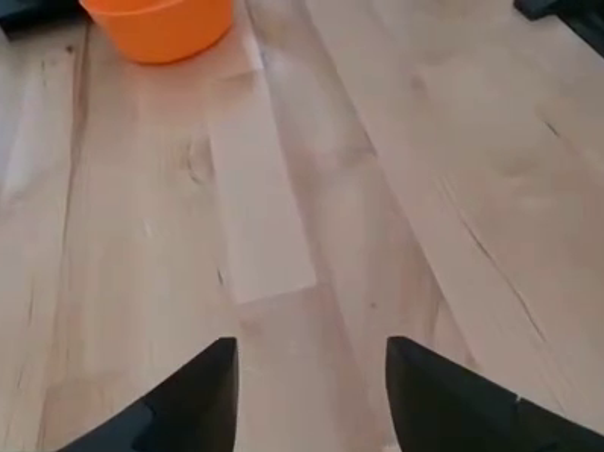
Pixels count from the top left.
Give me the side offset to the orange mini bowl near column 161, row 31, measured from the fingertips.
Around 8.9 centimeters left.
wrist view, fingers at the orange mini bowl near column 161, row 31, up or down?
Needs to go up.
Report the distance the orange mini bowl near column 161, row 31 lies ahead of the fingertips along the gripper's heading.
That'd be 29.0 centimeters.
